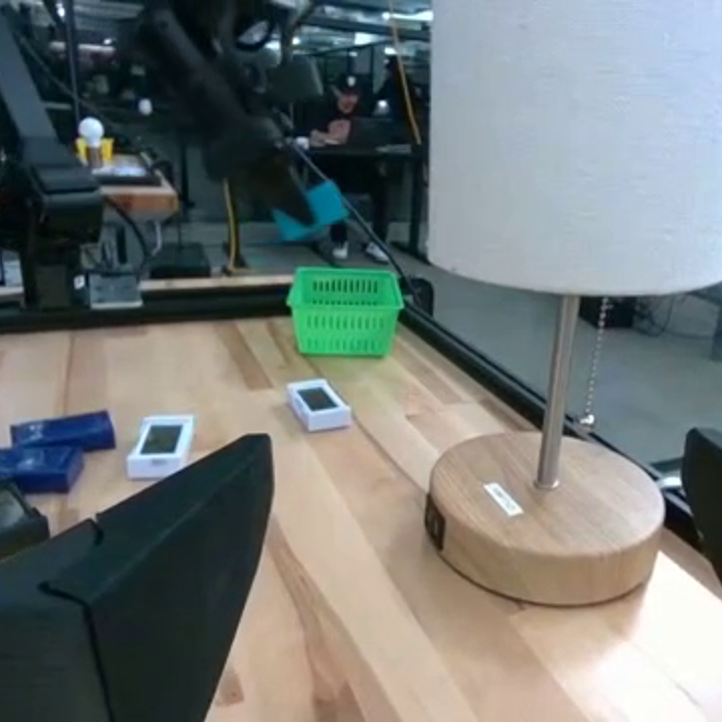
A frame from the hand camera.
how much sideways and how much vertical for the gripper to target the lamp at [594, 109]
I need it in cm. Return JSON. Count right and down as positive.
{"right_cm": 5.3, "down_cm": -5.8}

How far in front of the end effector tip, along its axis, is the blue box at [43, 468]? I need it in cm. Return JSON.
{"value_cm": 25.6}

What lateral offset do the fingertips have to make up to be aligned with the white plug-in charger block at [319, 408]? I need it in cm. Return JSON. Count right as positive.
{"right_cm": -9.9}

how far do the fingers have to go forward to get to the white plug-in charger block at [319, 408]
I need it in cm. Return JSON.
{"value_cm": 37.4}

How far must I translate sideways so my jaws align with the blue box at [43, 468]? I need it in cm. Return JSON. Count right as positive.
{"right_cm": -25.1}

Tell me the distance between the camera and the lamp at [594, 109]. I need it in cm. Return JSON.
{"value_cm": 25.4}

